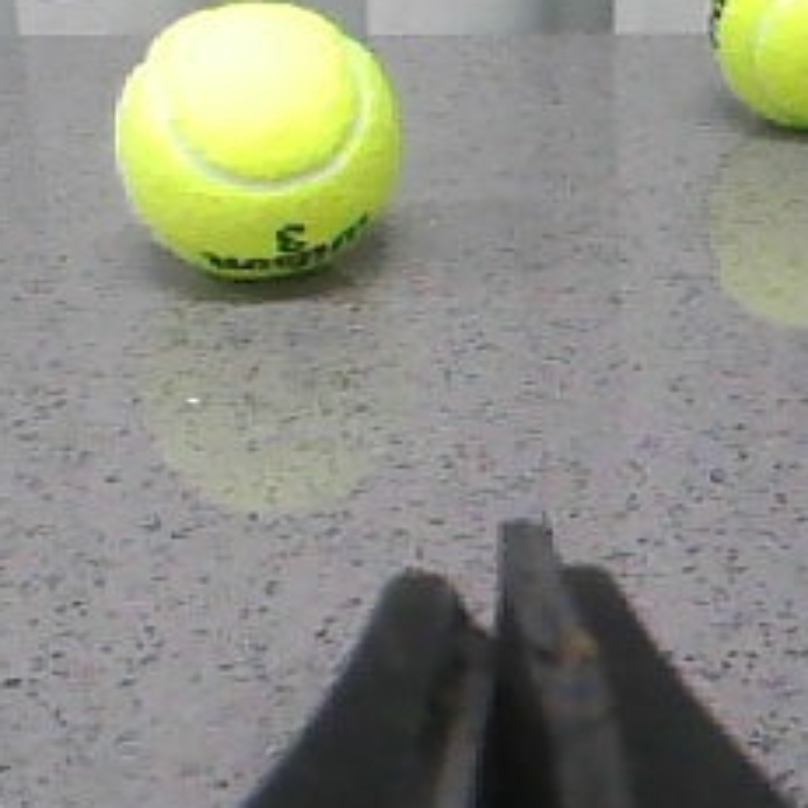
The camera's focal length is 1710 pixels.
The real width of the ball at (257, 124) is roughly 0.068 m.
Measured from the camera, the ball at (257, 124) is 0.399 m away.
